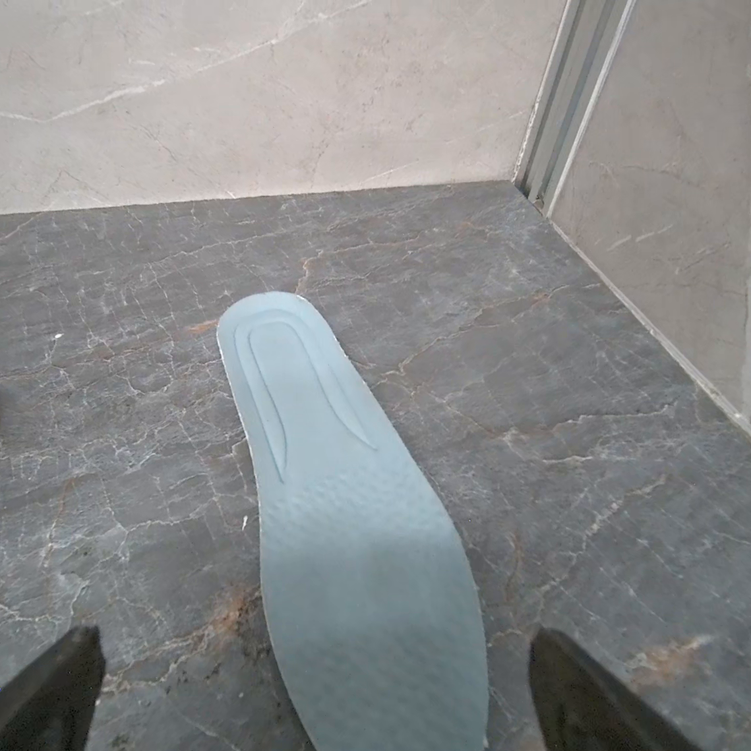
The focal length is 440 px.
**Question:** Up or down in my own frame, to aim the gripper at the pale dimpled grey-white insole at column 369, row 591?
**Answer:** down

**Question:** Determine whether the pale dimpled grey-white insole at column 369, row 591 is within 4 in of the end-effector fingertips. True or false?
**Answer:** true

